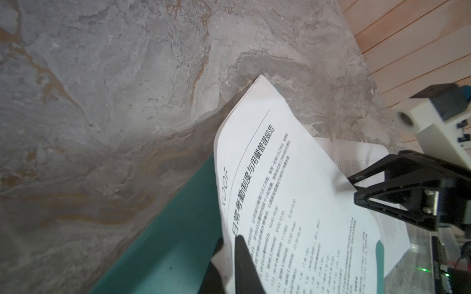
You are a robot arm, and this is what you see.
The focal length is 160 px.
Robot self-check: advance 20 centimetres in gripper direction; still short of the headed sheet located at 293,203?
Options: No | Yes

No

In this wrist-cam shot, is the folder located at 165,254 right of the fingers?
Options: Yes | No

No

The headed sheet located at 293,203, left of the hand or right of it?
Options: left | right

right

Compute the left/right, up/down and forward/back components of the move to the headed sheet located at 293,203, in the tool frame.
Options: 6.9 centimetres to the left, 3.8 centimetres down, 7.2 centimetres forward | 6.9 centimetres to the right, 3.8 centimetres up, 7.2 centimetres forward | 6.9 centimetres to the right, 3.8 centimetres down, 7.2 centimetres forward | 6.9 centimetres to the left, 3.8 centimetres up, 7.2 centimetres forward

6.9 centimetres to the right, 3.8 centimetres down, 7.2 centimetres forward

